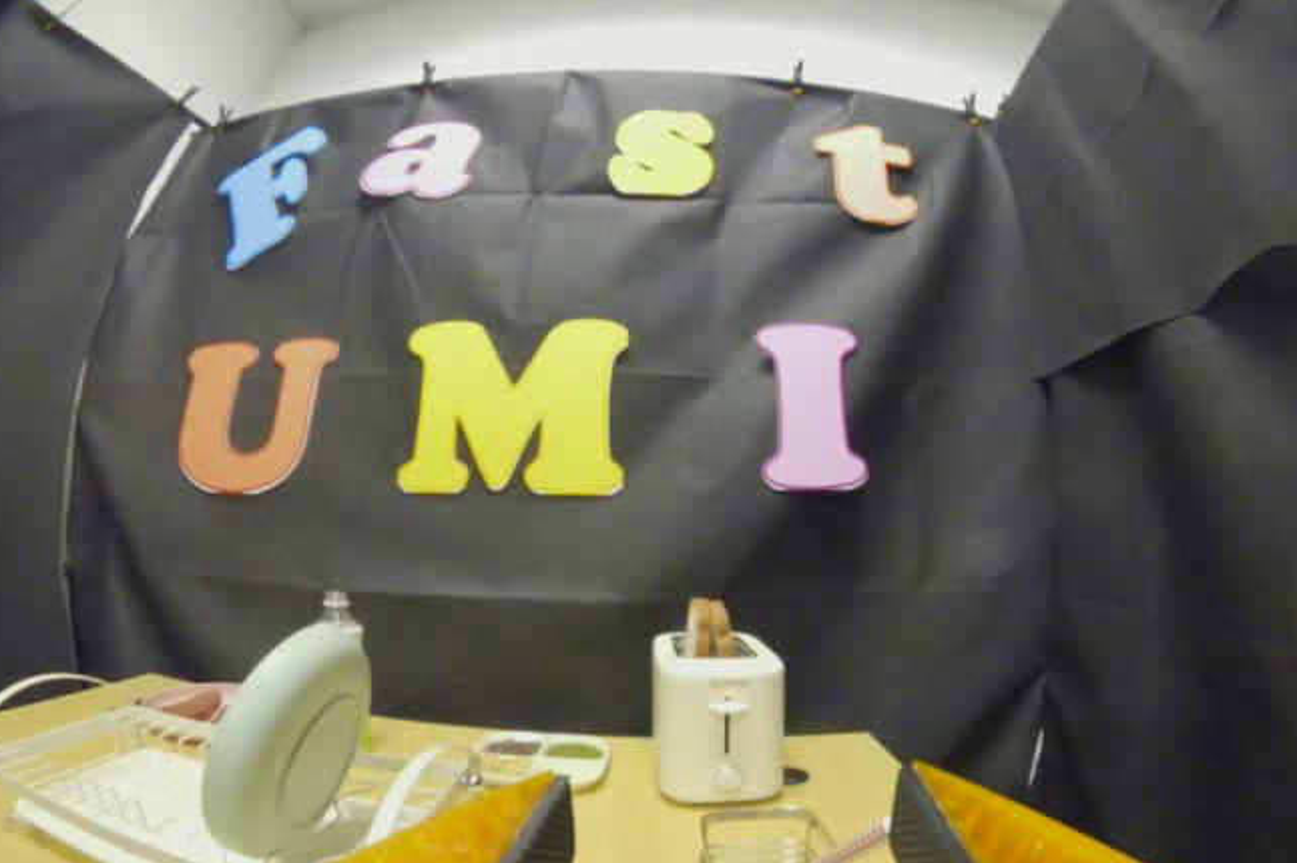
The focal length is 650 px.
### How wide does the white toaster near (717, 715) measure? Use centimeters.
12.3 centimeters

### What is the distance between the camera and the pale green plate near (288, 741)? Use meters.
0.293 meters

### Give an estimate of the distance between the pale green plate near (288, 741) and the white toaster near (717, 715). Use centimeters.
37.6 centimeters

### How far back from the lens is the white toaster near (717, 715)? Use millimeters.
571 millimeters

